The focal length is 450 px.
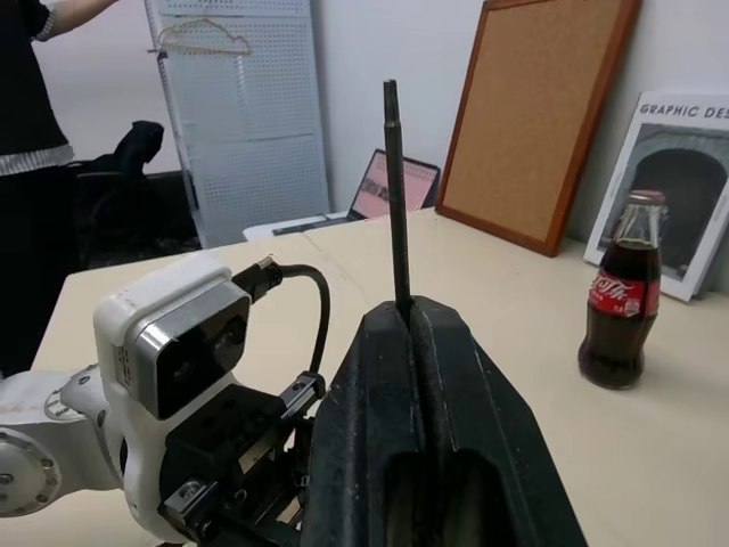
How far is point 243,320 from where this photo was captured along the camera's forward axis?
16.9cm

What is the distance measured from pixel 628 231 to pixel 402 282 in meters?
0.331

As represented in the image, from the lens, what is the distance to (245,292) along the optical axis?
0.529ft

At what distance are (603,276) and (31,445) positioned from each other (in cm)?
40.3

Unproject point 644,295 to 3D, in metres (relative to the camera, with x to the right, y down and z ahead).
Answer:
(0.231, 0.018, 0.359)

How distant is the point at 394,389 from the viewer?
6.6cm

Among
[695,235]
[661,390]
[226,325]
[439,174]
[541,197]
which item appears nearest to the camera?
[226,325]

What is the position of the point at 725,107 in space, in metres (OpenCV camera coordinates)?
(0.425, -0.193, 0.515)

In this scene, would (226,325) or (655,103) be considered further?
(655,103)

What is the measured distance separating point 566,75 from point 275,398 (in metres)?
0.669

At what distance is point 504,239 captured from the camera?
2.443ft

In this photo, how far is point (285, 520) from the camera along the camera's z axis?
173 millimetres

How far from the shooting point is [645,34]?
23.22 inches

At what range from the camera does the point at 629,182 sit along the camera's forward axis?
59.6 centimetres

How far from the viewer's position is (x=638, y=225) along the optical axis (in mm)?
350

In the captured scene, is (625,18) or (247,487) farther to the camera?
(625,18)

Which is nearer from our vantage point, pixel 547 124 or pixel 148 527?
pixel 148 527

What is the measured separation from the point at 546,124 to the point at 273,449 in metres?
0.661

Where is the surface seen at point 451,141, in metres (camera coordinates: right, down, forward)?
(0.176, -0.249, 0.846)

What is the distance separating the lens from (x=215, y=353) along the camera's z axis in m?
0.165

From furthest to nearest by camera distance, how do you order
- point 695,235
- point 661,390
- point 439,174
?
point 439,174, point 695,235, point 661,390

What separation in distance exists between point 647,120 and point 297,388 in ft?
2.020
